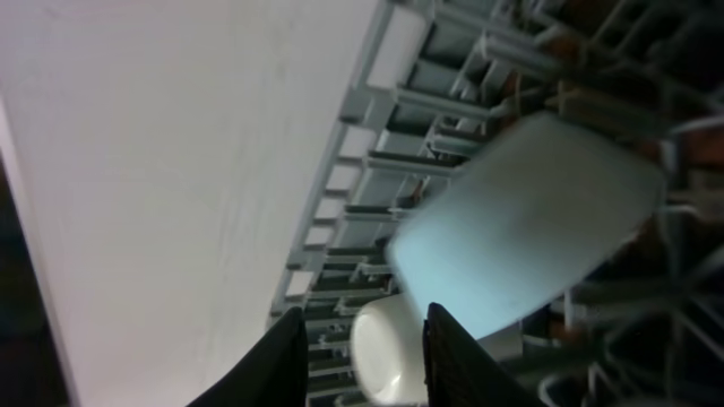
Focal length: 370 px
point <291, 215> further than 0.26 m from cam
Yes.

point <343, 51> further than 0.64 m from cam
No.

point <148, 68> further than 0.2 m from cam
Yes.

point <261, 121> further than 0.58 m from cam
No.

